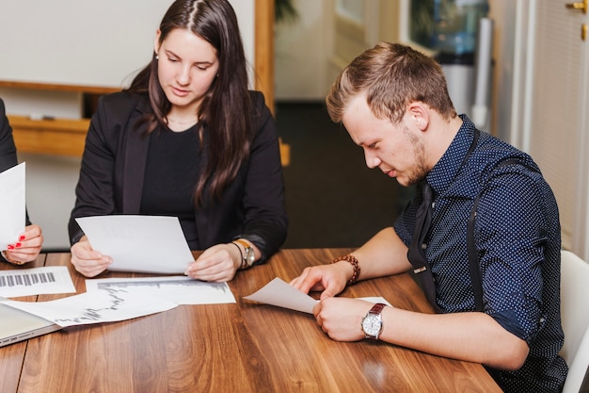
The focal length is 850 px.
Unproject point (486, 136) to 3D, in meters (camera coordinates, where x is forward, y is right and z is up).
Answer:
(1.87, 0.42, 0.13)

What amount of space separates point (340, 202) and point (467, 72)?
1219mm

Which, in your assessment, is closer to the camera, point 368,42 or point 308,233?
point 308,233

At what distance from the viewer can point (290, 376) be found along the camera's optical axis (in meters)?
1.54

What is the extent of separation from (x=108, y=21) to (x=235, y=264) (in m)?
1.60

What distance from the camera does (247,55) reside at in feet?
10.7

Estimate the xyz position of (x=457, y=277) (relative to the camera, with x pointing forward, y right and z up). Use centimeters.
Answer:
(185, 35, -18)

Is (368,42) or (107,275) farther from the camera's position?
(368,42)

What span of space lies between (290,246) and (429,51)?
1831mm

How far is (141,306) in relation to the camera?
185cm

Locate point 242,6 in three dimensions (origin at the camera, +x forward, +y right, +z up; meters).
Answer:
(3.24, -0.20, 0.73)

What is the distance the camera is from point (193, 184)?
2518 mm

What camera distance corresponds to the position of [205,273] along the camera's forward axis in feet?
6.70

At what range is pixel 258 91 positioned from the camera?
263 centimetres

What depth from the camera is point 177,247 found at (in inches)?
79.9

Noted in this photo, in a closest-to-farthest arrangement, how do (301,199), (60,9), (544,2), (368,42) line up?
(60,9) < (544,2) < (301,199) < (368,42)

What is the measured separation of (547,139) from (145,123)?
2.44 metres

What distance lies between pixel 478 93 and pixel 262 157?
2.47 metres

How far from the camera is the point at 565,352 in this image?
6.36 feet

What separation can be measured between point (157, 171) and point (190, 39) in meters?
0.42

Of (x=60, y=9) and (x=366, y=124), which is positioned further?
(x=60, y=9)

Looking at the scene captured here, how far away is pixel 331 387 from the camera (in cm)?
150

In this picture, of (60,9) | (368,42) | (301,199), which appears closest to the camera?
(60,9)
